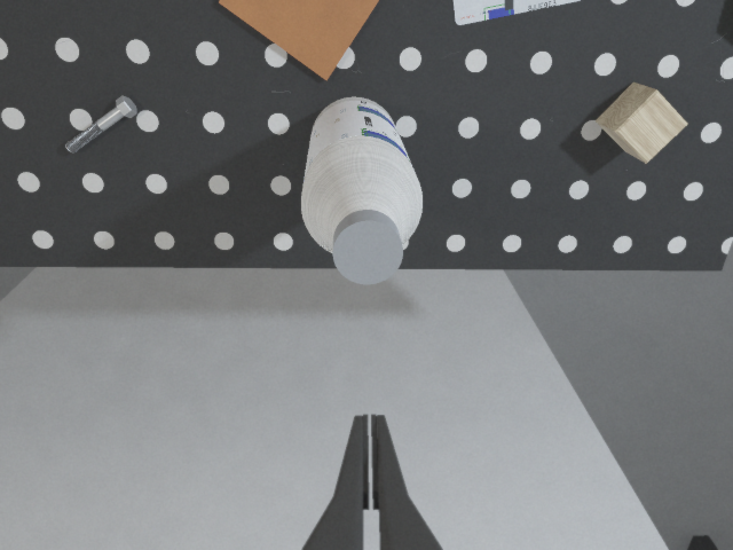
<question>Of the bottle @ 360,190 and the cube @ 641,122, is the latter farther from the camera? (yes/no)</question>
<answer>Yes.</answer>
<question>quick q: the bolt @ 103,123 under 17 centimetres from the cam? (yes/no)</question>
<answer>No.</answer>
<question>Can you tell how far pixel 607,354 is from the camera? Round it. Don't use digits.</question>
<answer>One hundred sixty-eight centimetres.</answer>
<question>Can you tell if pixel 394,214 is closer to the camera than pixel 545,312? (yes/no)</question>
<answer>Yes.</answer>
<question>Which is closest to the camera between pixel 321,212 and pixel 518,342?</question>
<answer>Pixel 321,212.</answer>
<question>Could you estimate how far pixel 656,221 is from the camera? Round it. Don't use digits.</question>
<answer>Forty-six centimetres.</answer>
